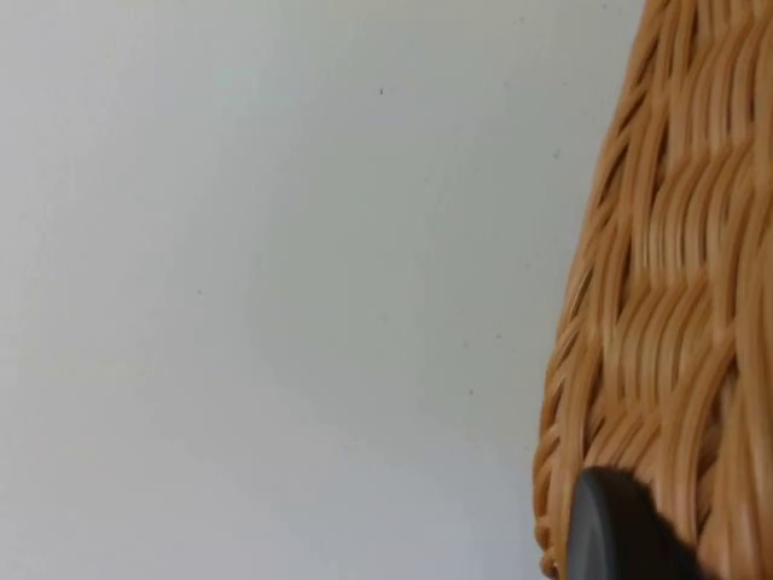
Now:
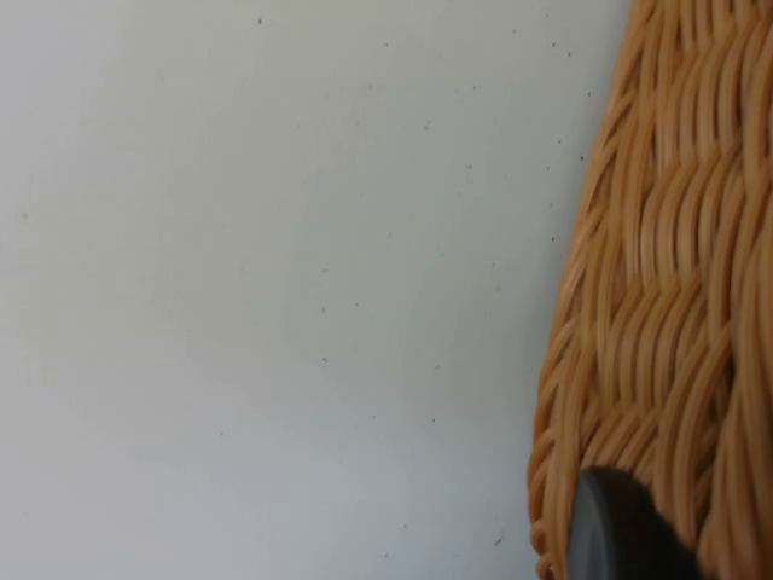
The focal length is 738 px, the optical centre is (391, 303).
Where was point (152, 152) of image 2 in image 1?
[319, 194]
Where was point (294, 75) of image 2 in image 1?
[438, 99]
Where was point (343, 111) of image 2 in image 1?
[490, 123]
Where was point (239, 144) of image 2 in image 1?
[394, 173]
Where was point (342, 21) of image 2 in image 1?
[479, 37]
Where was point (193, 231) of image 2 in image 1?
[362, 258]
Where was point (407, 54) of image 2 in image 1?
[551, 53]
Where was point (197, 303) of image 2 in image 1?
[373, 323]
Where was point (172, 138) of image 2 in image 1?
[334, 179]
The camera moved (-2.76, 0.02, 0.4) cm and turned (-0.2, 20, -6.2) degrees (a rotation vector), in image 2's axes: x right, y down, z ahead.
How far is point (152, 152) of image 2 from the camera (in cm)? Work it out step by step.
Same point in image 1: (319, 194)
Lens distortion: small
Without the rotation = (319, 194) rotated by (0.2, -20, 6.2) degrees = (53, 157)
Shift in x = 53 - 152 = -99 px
Pixels from centre = 53 - 391 = -338 px
Depth = (focal length × move right - pixels from centre × move ahead) / shift = (738 × (-2.76) - (-338) × 0.4) / (-99) = (-2036.88 - (-135.2)) / (-99) = -1901.68 / (-99) = 19.2 cm
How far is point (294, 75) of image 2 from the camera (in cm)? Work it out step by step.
Same point in image 1: (438, 99)
Lens distortion: small
Without the rotation = (438, 99) rotated by (0.2, -20, 6.2) degrees = (198, 81)
Shift in x = 198 - 294 = -96 px
Pixels from centre = 198 - 391 = -193 px
Depth = (focal length × move right - pixels from centre × move ahead) / shift = (738 × (-2.76) - (-193) × 0.4) / (-96) = (-2036.88 - (-77.2)) / (-96) = -1959.68 / (-96) = 20.4 cm
